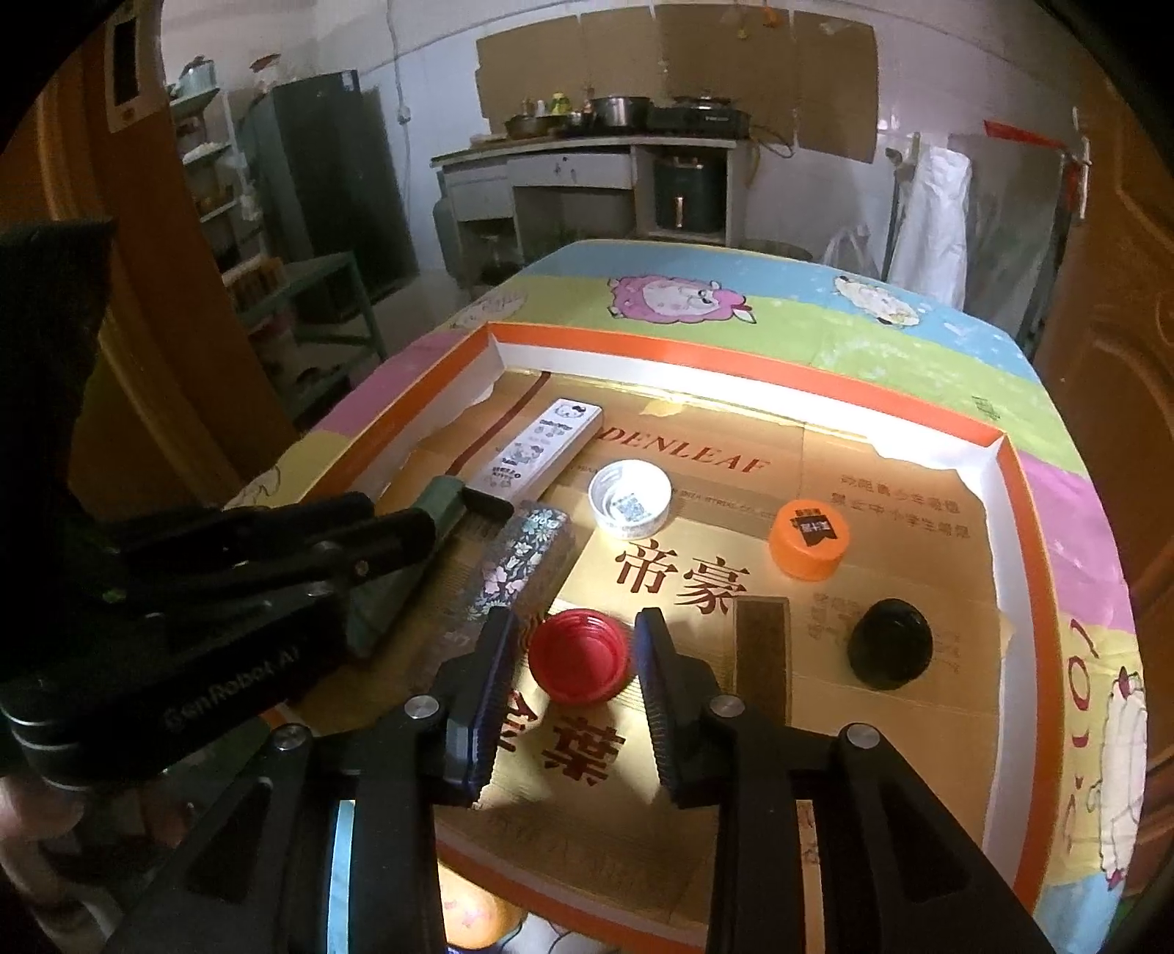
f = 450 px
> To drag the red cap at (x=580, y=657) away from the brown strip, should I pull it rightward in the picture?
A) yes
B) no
B
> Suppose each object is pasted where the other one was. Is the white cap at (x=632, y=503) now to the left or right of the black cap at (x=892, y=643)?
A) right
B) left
A
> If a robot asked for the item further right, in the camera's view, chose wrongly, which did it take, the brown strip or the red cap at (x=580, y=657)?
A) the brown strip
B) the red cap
B
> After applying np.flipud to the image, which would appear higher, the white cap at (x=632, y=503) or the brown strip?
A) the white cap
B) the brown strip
B
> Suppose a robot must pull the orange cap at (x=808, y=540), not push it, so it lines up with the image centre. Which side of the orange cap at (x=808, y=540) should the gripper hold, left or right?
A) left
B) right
A
